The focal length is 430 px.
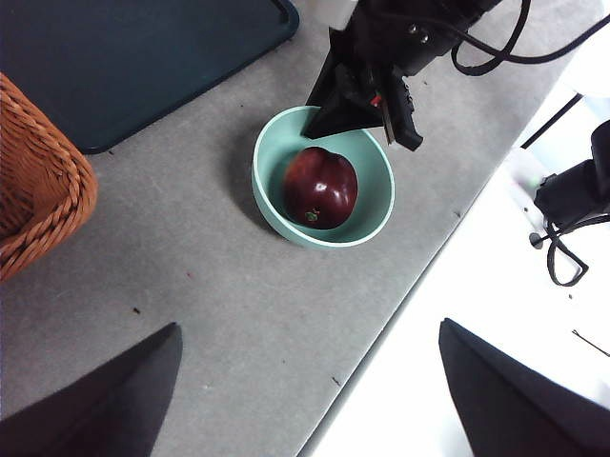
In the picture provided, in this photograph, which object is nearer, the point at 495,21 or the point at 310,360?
the point at 310,360

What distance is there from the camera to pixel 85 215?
0.252 metres

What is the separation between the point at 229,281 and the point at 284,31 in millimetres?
257

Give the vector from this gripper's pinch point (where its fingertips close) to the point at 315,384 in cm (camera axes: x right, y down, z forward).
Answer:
(0.2, 9.1, 21.2)

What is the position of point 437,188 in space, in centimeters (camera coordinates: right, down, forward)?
(13.1, -4.2, 45.3)

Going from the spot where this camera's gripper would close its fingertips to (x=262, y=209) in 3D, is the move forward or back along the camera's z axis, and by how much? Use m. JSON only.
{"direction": "forward", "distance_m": 0.203}

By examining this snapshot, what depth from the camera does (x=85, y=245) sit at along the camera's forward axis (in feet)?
0.993

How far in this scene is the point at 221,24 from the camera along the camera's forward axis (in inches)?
16.04

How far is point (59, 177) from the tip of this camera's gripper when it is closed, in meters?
0.211

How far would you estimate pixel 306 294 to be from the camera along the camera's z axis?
1.170 feet

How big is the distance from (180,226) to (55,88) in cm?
13.9

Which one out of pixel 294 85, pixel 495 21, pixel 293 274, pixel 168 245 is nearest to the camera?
pixel 168 245

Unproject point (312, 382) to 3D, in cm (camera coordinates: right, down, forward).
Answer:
(0.0, 11.8, 33.4)

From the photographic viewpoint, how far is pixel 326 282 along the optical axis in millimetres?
368

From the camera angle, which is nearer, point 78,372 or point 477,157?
point 78,372

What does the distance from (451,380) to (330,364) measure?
0.800ft

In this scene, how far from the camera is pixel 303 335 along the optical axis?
1.129 feet

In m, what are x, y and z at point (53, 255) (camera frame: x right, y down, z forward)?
(-0.174, 0.018, 0.293)

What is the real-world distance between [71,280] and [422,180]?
0.329 metres

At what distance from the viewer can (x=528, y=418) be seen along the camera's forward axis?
0.261ft

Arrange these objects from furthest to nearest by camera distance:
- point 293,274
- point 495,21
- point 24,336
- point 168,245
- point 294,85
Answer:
point 495,21 → point 294,85 → point 293,274 → point 168,245 → point 24,336

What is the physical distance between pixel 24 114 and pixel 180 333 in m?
0.211

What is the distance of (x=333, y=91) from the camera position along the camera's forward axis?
33.8 cm

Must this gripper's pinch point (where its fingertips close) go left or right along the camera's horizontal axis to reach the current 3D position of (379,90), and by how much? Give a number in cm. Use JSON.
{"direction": "right", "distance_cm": 4.6}

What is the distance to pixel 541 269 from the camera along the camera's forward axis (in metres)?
0.473

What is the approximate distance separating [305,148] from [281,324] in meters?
0.152

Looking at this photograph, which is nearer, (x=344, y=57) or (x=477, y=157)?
(x=344, y=57)
